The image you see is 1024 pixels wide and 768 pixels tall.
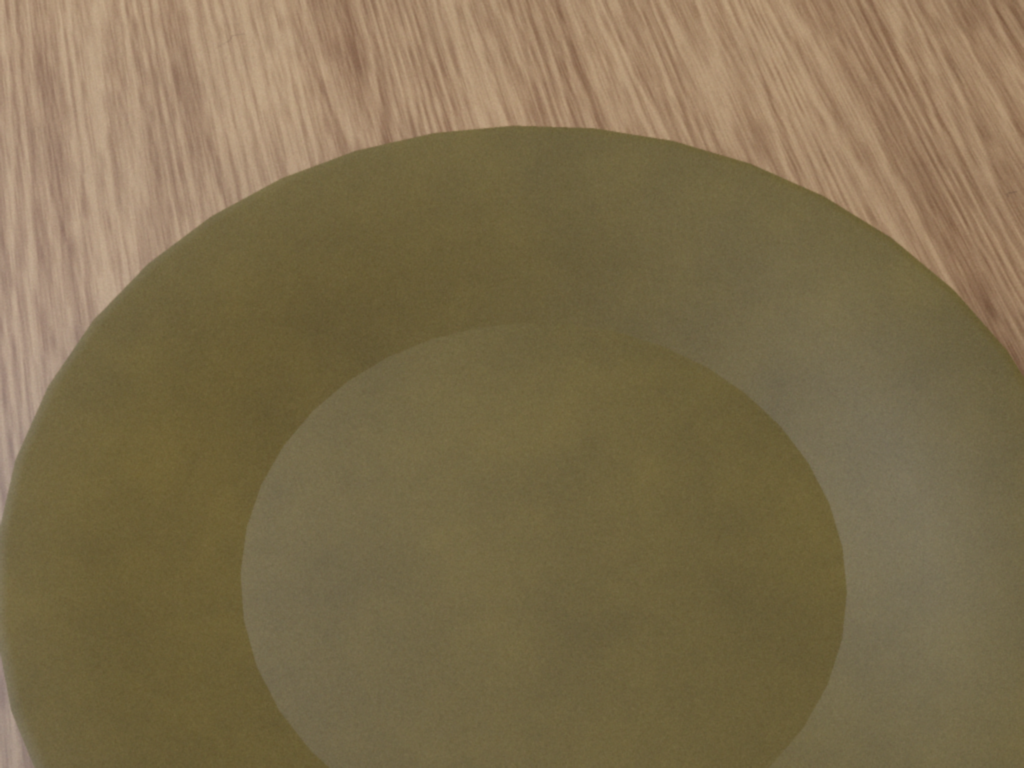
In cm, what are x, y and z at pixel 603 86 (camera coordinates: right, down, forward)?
(2.9, -9.3, 55.3)

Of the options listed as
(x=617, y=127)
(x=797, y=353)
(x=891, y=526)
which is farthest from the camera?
(x=617, y=127)

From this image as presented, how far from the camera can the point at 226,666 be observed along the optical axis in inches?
16.75

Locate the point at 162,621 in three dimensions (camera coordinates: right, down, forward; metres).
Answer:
(-0.084, 0.057, 0.428)

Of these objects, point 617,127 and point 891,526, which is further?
point 617,127

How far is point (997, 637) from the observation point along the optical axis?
42.2 cm

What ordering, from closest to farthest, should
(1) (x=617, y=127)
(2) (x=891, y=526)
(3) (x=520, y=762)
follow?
1. (3) (x=520, y=762)
2. (2) (x=891, y=526)
3. (1) (x=617, y=127)

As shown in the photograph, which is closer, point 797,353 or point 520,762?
point 520,762

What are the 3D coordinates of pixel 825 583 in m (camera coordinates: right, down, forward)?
(0.079, 0.050, 0.445)

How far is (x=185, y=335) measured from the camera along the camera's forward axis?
470mm

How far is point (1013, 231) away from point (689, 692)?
18.4 centimetres

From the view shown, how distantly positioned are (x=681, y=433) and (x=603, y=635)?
64mm

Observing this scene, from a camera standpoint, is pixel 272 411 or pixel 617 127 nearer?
pixel 272 411

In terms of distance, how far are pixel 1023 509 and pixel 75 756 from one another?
0.23 m

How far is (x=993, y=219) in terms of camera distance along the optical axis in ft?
1.72

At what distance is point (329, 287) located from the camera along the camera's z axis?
488 millimetres

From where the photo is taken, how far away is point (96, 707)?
0.41 m

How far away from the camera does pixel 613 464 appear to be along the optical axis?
465mm

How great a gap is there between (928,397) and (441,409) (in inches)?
5.05

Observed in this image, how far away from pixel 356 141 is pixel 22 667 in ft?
0.66

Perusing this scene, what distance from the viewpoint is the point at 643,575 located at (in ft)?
1.46

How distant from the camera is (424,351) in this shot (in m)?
0.48

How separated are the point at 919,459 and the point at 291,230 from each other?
0.18 metres
